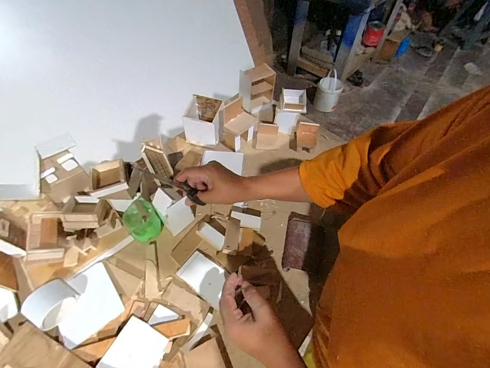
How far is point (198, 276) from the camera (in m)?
0.446
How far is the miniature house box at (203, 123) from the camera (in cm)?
63.6
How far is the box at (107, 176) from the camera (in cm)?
44.4
